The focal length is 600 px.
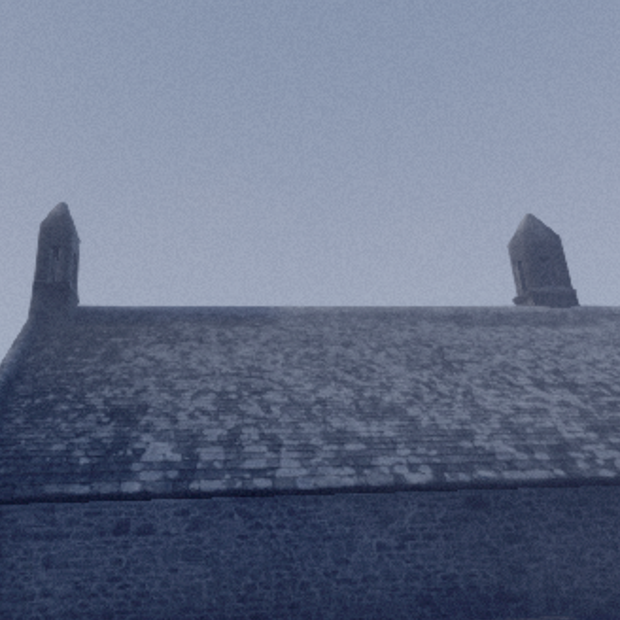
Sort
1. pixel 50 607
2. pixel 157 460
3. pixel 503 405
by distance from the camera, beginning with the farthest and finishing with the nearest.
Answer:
1. pixel 503 405
2. pixel 157 460
3. pixel 50 607

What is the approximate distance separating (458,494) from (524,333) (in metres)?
9.29

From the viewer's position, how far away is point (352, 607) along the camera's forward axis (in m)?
14.4

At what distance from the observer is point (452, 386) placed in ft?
62.7

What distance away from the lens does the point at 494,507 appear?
51.4ft

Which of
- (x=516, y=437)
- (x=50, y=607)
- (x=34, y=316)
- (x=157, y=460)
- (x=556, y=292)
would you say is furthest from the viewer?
(x=556, y=292)

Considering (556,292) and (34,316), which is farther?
(556,292)

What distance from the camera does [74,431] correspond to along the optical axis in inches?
604

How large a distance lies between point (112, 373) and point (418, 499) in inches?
359

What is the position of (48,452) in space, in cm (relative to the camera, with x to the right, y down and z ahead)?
(-650, 349, 1459)

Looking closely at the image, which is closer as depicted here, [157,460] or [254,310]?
[157,460]

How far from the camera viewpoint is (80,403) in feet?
53.6

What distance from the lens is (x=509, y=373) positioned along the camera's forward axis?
66.4ft

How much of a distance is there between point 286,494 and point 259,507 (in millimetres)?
685

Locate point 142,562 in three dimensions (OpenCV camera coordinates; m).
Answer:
(-3.80, 5.56, 13.68)

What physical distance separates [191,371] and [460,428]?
25.4 ft

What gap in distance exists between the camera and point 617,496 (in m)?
16.4

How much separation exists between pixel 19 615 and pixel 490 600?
1040cm

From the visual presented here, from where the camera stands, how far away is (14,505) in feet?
44.0

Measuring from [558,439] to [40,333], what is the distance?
1571 cm

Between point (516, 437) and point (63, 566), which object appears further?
point (516, 437)

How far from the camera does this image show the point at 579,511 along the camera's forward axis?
16.1 meters

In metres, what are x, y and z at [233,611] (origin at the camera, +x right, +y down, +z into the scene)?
(-1.79, 6.53, 13.84)
